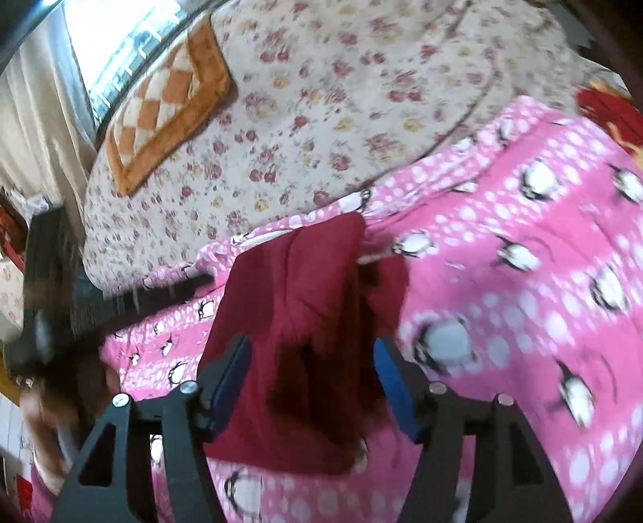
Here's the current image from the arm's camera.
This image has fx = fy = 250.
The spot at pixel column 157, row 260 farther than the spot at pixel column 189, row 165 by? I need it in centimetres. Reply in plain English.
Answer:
It's 10.9 cm deeper.
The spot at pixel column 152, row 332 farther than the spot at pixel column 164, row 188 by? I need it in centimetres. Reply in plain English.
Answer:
It's 8.8 cm deeper.
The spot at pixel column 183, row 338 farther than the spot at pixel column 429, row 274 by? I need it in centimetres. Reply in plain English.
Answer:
It's 19.1 cm deeper.
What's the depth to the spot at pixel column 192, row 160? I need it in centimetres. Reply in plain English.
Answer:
Approximately 40.2 cm.
